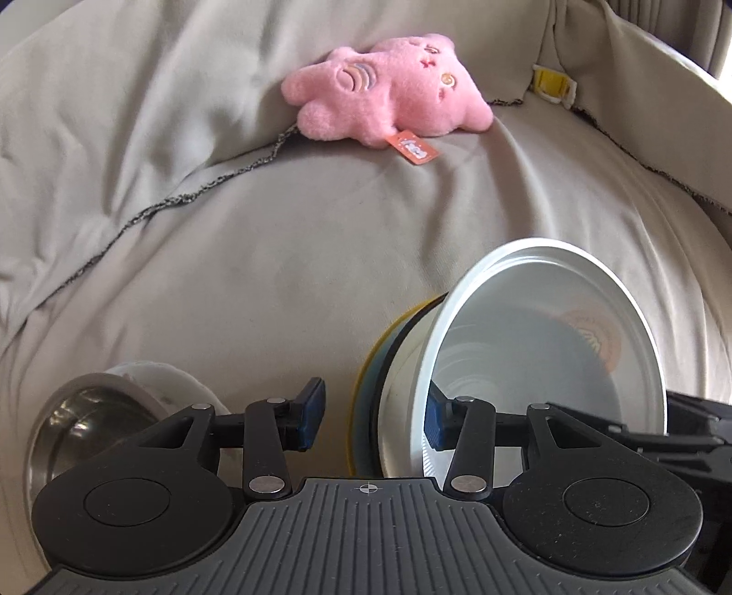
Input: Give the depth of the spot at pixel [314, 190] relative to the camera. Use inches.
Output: 13.0 in, roughly.
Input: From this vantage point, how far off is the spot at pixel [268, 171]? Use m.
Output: Approximately 0.350 m.
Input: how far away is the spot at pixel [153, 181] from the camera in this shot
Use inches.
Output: The camera is 12.6 in from the spot at pixel [153, 181].
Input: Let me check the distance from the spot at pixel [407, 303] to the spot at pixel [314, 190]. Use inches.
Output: About 6.1 in apart.
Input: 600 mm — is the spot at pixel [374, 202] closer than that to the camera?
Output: Yes
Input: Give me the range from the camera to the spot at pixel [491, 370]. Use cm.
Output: I'd estimate 16.0 cm.
